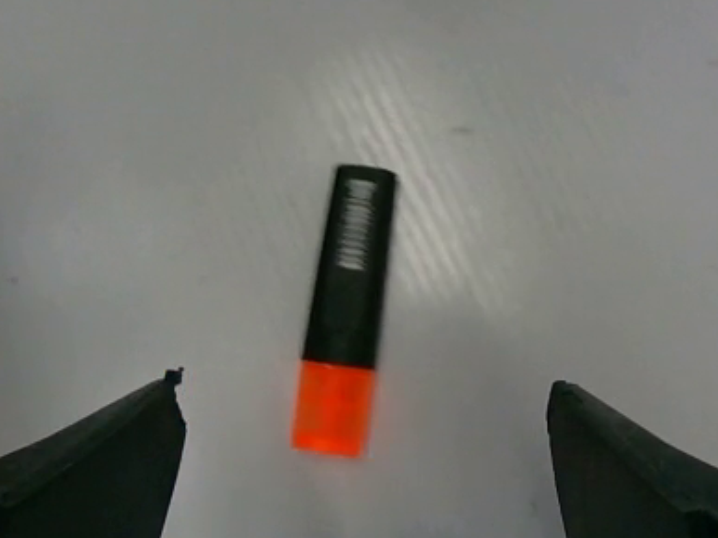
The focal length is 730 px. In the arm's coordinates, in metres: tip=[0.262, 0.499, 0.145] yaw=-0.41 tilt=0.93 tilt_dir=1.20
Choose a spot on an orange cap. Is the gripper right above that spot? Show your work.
Orange cap: at (334, 394)
Spot straight below the gripper: (395, 375)
Offset right in the image ≈ -0.021 m
Offset up in the image ≈ -0.006 m
Image right, in the arm's axes = (cos(yaw), sin(yaw)) = (cos(-0.41), sin(-0.41)) = (0.917, -0.399)
Image up, in the arm's axes = (-sin(yaw), cos(yaw)) = (0.399, 0.917)
Move = offset right × image right + offset up × image up = -0.021 × (0.917, -0.399) + (-0.006) × (0.399, 0.917) = (-0.022, 0.003) m
Target = tip + move = (0.262, 0.499) + (-0.022, 0.003) = (0.240, 0.502) m
Length of the move = √((-0.022)² + 0.003²) = 0.022 m
Lined up (within 0.02 m)? 0.022 ≥ 0.02, so no
